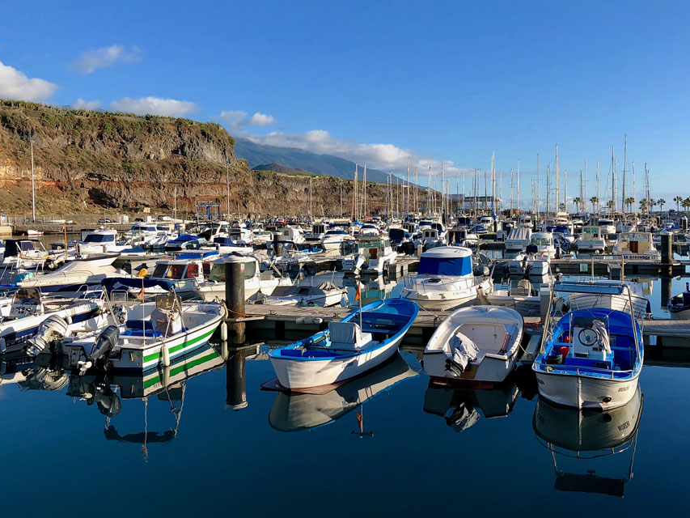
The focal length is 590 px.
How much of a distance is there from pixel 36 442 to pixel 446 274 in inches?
631

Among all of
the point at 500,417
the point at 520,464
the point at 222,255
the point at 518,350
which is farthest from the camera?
the point at 222,255

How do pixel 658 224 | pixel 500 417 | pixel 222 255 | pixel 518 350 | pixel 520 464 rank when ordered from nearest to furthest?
pixel 520 464 < pixel 500 417 < pixel 518 350 < pixel 222 255 < pixel 658 224

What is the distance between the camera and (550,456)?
10359mm

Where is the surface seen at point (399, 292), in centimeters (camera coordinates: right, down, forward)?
(286, 177, 3092)

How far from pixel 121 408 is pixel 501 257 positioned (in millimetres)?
33911

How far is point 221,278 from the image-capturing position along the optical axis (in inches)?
1022

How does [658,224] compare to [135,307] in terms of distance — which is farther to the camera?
[658,224]

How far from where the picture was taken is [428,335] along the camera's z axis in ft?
61.0

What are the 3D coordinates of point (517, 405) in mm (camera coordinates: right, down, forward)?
(3831, 3247, 12972)

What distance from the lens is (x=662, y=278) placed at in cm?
3475

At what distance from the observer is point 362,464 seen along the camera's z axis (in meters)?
10.2

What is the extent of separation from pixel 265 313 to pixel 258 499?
11.6 metres

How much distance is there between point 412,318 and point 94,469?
9516mm

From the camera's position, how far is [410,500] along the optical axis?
8733 millimetres

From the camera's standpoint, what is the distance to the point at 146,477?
9.85 metres

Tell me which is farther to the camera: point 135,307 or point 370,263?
point 370,263

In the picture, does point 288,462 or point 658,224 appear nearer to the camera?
point 288,462

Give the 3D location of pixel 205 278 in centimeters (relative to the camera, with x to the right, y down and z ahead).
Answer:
(-596, 82, 2559)

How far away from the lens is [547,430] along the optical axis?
37.4ft

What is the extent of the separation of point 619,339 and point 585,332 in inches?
57.1

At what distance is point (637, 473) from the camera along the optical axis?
963cm

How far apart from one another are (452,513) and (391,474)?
5.09 feet
